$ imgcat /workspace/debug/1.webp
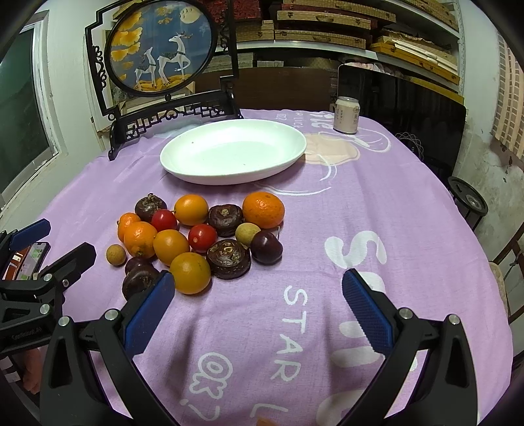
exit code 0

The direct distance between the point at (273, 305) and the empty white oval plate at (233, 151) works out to 0.289 m.
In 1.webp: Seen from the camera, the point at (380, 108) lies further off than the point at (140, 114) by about 0.437 m.
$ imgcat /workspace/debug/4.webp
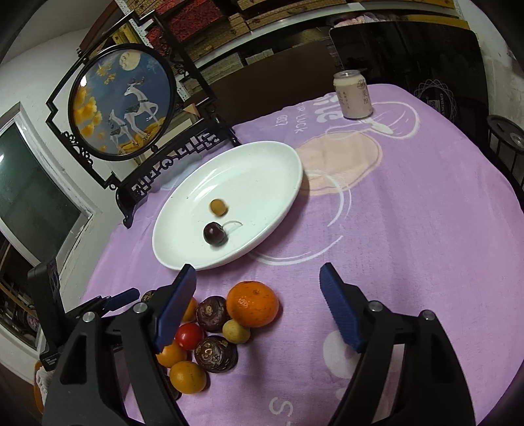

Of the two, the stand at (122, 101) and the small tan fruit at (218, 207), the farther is the stand.
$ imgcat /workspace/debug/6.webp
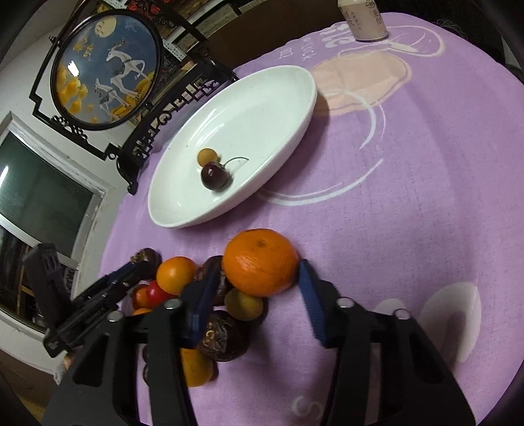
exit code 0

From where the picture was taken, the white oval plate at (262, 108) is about 0.244 m away.
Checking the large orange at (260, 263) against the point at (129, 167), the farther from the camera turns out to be the point at (129, 167).
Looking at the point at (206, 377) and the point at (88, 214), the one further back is the point at (88, 214).
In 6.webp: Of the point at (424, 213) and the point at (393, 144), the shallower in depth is the point at (424, 213).
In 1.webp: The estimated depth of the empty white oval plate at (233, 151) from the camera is 0.364 m.
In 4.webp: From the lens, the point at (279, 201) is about 0.263 m away.
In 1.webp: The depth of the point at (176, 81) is 0.425 m.
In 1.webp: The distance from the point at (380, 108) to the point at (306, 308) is 1.201 m.
